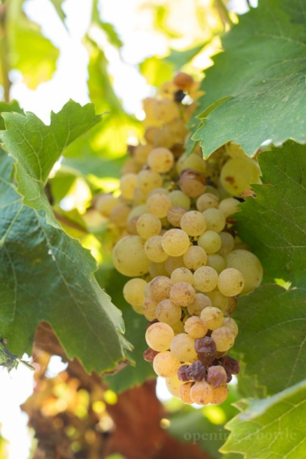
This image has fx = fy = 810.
Could you estimate how far the grape cluster seen at (183,248) is from the camera? Spell it out.
Answer:
Three hundred fifty-two millimetres.
Depth reading at the blemished grape seen at (246,268)? Spell it out.
Answer:
Three hundred sixty-one millimetres.
how far between the spot at (294,316) and the grape cluster seen at (183,248)
Spell it out.
Answer:
Sixty-two millimetres.
depth check: the spot at (200,225) vs the spot at (280,24), which is farther
Answer:
The spot at (280,24).
Camera distance of the spot at (20,311)? Spell it out.
Answer:
Three hundred ninety-four millimetres.
